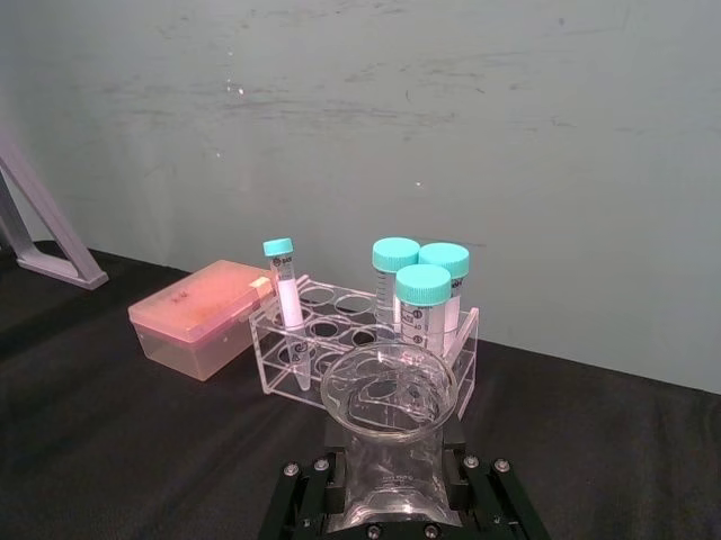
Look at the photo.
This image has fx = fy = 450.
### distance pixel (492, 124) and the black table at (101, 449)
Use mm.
approx 555 mm

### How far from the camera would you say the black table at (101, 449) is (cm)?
The depth is 31.9 cm.

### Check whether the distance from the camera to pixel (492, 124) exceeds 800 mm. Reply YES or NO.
NO

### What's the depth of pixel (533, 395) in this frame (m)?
Depth: 0.340 m.

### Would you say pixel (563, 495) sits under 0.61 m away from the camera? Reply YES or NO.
YES

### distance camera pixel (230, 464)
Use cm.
30.4 cm.

